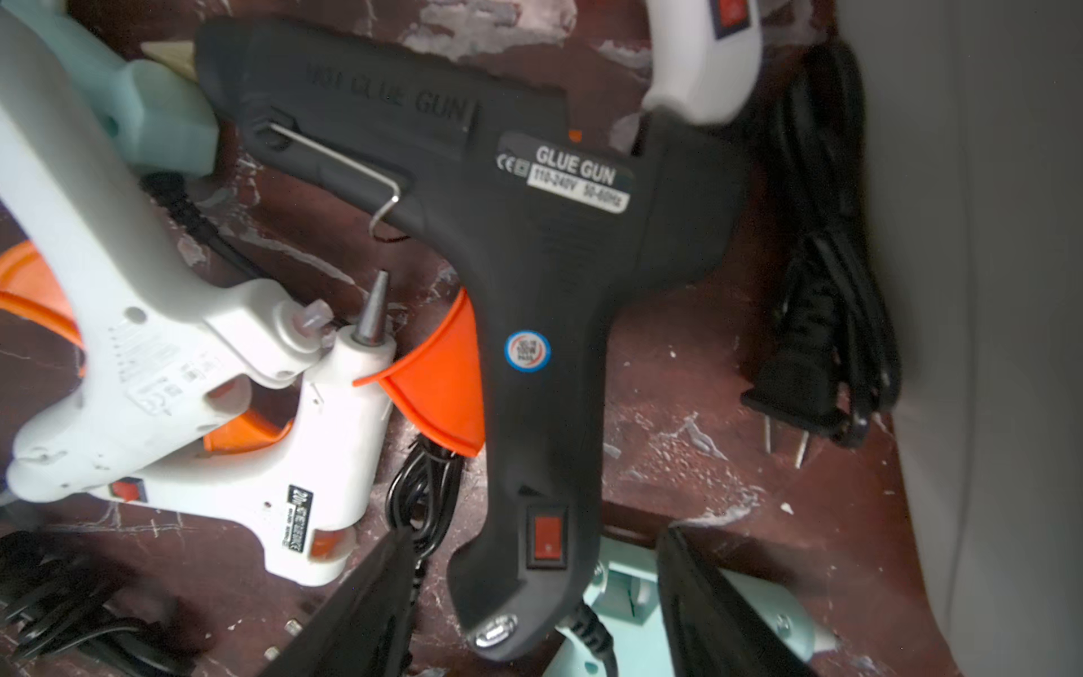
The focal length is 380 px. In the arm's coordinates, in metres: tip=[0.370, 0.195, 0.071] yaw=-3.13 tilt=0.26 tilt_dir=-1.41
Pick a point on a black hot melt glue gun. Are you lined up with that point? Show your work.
Black hot melt glue gun: pixel (528, 234)
Going straight down, the gripper lands at: (534, 543)
Error right in the image: about -0.002 m
Error up in the image: about 0.071 m
Image right, in the arm's axes = (cos(yaw), sin(yaw)) = (cos(-3.13), sin(-3.13)) = (-1.000, -0.012)
Image up, in the arm's axes = (-sin(yaw), cos(yaw)) = (0.012, -1.000)
Move = error right * image right + error up * image up = -0.002 * (-1.000, -0.012) + 0.071 * (0.012, -1.000) = (0.003, -0.071) m
Target = tip + move = (0.370, 0.195) + (0.003, -0.071) = (0.373, 0.124) m
Distance to move = sqrt(0.003^2 + (-0.071)^2) = 0.071 m
Lined up (within 0.02 m)? 0.071 >= 0.02, so no
